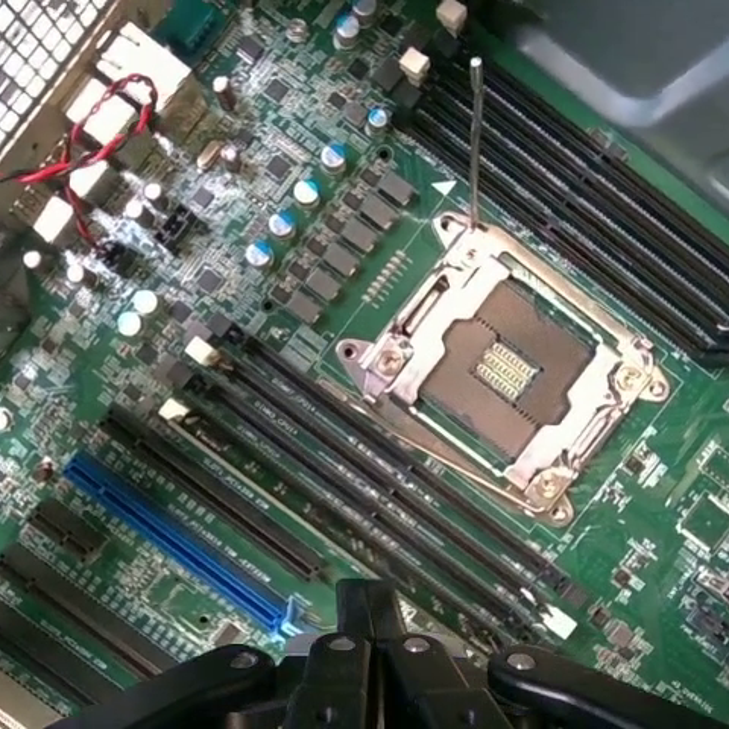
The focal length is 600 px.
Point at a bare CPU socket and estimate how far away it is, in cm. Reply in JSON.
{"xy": [504, 365], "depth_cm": 21.0}
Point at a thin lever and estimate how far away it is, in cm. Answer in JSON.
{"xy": [476, 137], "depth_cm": 16.0}
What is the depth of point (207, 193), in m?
0.21
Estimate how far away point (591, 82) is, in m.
0.20
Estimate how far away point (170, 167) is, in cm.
20.8
